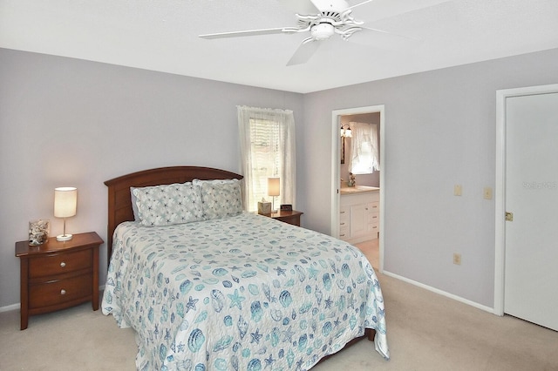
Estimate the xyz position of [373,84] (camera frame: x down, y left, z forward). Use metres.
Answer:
(-1.24, -1.16, 4.16)

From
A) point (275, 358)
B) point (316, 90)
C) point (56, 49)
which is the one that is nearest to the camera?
point (275, 358)

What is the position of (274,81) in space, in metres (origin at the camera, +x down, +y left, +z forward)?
(-1.30, 0.06, 4.23)

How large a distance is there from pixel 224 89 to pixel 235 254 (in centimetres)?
254

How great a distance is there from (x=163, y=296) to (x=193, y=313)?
1.26 feet

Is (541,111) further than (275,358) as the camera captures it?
Yes

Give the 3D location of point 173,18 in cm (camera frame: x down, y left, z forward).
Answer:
(-110, 69, 223)

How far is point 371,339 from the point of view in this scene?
105 inches

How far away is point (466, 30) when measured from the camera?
2.41 metres

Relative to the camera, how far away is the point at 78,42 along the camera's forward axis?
2777 mm

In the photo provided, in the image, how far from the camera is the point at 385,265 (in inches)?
163

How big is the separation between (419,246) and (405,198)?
1.86 feet

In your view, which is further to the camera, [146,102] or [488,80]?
[146,102]

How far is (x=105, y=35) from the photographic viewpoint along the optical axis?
260 centimetres

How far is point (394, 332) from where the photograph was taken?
2.80m

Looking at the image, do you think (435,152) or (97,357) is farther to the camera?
(435,152)

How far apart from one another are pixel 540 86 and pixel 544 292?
68.6 inches

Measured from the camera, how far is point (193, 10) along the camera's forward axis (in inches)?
82.3

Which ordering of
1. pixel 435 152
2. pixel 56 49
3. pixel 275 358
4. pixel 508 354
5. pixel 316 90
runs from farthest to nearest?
pixel 316 90
pixel 435 152
pixel 56 49
pixel 508 354
pixel 275 358

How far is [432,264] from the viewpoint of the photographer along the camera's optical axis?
3678mm

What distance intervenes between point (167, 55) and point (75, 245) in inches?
74.6

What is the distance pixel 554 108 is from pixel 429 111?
1074 millimetres

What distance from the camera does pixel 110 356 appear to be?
2.43 meters
